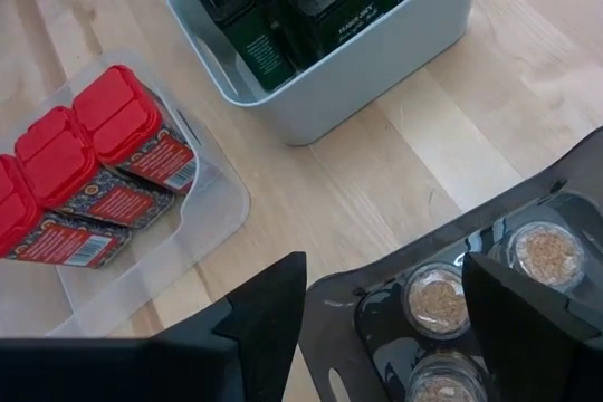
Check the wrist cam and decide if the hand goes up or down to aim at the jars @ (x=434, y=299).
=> Down
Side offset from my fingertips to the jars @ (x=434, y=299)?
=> 3.6 cm to the right
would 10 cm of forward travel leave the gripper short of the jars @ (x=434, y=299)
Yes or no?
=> No
